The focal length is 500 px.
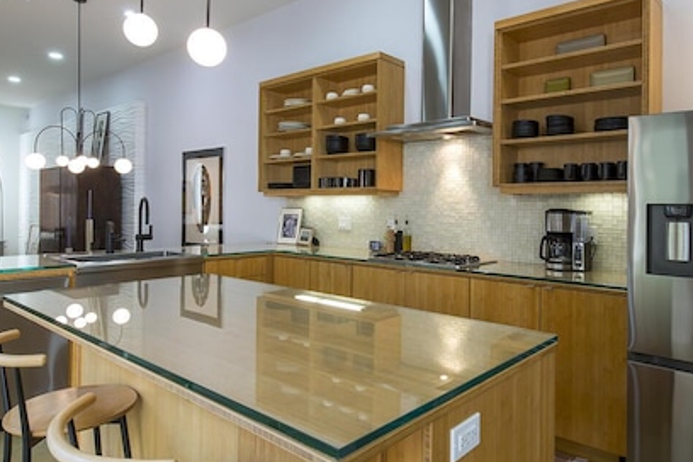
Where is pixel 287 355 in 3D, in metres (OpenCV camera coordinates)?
(-0.14, 0.31, 1.28)

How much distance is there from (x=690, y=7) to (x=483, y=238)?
1861mm

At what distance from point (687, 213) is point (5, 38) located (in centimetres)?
716

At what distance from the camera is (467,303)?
3012mm

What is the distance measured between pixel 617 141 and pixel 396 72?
180 centimetres

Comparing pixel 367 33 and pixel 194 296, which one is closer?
pixel 194 296

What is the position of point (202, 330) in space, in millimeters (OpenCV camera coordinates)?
(-433, 300, 1554)

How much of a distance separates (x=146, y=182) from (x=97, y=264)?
3.82m

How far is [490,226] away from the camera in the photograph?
3.56 m

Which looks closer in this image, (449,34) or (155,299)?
(155,299)

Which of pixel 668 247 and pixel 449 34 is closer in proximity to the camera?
pixel 668 247

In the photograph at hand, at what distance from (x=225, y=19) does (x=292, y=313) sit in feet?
15.3

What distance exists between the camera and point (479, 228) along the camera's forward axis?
3620mm

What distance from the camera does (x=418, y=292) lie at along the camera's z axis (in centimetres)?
327

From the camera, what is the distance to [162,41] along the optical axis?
6.18 meters

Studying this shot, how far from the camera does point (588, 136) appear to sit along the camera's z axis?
2.81m

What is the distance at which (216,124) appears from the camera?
588 cm

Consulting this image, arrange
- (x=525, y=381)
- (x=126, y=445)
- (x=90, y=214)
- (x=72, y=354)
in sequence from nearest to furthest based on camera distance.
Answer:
(x=525, y=381)
(x=126, y=445)
(x=72, y=354)
(x=90, y=214)

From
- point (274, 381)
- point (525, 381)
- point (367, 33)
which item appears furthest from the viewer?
point (367, 33)

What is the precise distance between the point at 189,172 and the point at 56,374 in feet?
11.1

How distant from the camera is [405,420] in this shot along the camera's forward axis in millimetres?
897

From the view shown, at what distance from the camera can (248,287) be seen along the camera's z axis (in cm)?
232

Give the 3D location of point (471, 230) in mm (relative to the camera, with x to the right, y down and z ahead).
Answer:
(936, -9, 3666)
